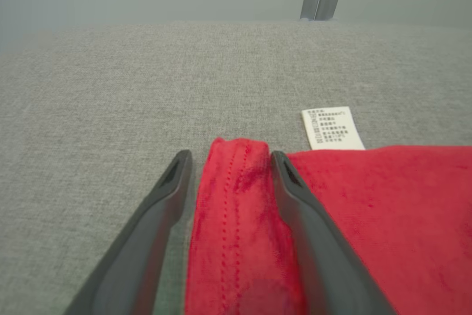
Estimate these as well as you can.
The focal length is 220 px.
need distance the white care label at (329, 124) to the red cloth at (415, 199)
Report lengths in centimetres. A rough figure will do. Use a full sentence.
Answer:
The distance of the white care label at (329, 124) from the red cloth at (415, 199) is about 5 centimetres.
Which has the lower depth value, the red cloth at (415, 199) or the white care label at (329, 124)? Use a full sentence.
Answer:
In this photo, of the red cloth at (415, 199) and the white care label at (329, 124), the one closer to the camera is the red cloth.
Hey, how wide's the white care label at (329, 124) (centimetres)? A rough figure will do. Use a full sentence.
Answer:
The width across the white care label at (329, 124) works out to 3 centimetres.
